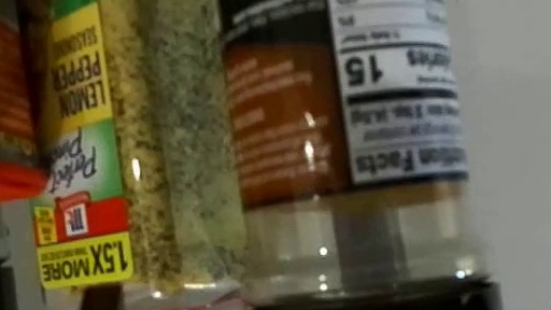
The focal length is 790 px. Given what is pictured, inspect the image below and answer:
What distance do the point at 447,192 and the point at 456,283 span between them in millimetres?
18

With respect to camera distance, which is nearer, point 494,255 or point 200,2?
point 200,2

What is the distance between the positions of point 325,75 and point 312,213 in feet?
0.086

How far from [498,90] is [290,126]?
15.12 inches

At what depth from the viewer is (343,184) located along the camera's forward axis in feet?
0.498

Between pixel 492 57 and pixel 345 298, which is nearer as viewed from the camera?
pixel 345 298

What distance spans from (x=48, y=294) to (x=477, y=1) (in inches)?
14.48

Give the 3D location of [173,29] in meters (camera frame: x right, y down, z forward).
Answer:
(-0.029, -0.035, 0.223)

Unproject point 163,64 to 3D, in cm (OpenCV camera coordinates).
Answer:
(-3.1, -2.5, 21.7)

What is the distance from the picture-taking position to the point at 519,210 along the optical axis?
0.513 metres

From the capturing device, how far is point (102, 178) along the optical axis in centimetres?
21.2

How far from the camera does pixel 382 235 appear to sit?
151 mm

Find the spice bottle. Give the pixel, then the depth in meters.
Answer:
[344, 122], 0.153 meters

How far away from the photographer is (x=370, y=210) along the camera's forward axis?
151 mm

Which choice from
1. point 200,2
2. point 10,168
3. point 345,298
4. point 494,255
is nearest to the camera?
point 345,298

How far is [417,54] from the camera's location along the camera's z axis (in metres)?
0.159

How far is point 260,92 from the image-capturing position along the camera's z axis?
16.0 centimetres

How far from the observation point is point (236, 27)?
16.5 cm
